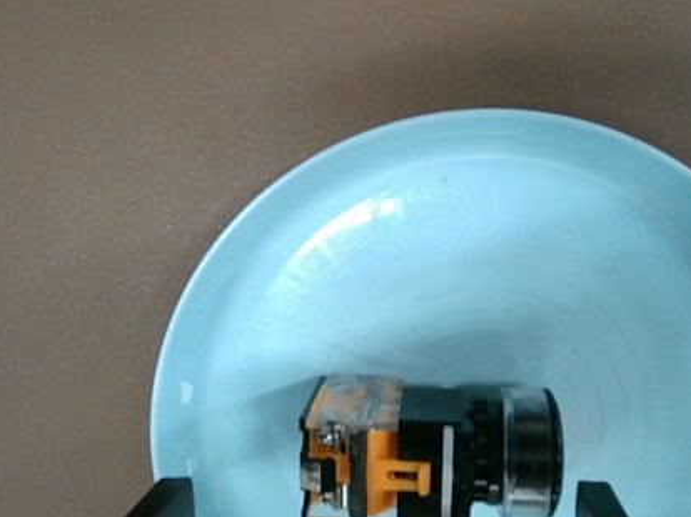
the plate at (636, 299) z distance from camera - 17.0 centimetres
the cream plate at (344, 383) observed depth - Not found
the switch at (431, 457) depth - 15.7 centimetres
